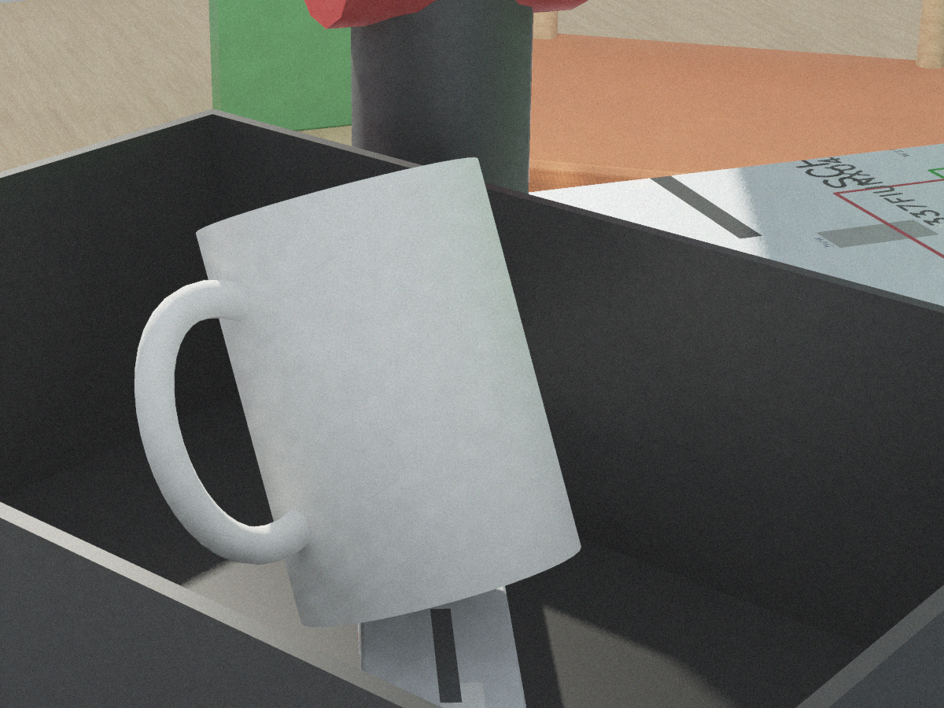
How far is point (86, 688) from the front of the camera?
1.521 feet

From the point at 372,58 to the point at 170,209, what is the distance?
95 mm

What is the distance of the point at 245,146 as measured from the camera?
751 mm

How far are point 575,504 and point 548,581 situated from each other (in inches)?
1.41

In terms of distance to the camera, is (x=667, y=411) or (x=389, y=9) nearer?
(x=667, y=411)

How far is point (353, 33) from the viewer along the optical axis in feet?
2.548

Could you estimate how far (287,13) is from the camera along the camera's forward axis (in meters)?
3.194

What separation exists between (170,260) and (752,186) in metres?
0.405

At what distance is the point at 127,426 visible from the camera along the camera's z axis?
0.765 m

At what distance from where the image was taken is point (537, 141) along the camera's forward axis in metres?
1.721

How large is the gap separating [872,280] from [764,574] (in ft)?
1.047

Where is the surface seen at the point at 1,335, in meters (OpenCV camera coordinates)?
(-0.162, -0.006, 0.704)

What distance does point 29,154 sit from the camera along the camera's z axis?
314.8 cm

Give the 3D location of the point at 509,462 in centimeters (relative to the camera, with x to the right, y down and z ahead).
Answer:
(1.0, 2.8, 53.2)

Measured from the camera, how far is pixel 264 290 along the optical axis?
1.731ft

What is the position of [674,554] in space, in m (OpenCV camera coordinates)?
(0.067, 0.067, 0.680)

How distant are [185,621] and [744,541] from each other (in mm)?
271

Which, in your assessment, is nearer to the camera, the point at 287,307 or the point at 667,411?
the point at 287,307

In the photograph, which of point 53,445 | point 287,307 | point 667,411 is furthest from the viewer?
point 53,445

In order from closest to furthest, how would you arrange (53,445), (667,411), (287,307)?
(287,307)
(667,411)
(53,445)

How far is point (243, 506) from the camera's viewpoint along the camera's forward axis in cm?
72.2

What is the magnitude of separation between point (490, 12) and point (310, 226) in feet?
0.835

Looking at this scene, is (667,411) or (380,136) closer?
(667,411)
